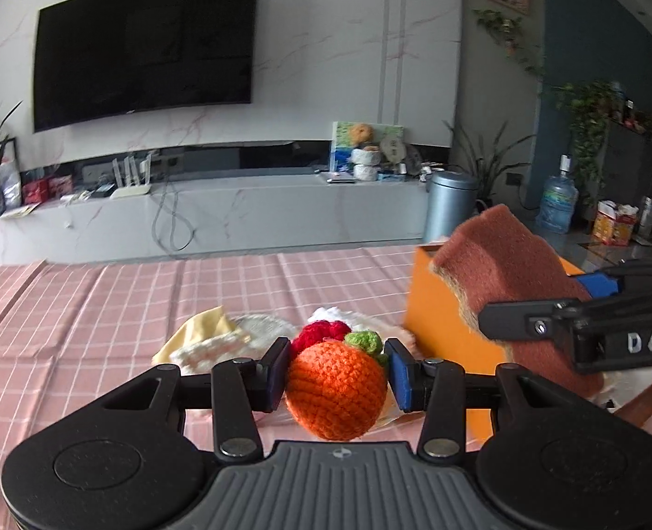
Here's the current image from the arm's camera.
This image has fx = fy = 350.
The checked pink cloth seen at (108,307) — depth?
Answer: 0.452 meters
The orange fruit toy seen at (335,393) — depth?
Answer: 0.113 meters
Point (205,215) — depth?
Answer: 1.518 meters
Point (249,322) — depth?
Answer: 0.412 meters
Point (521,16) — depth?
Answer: 1.627 meters
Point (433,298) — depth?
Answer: 0.370 meters
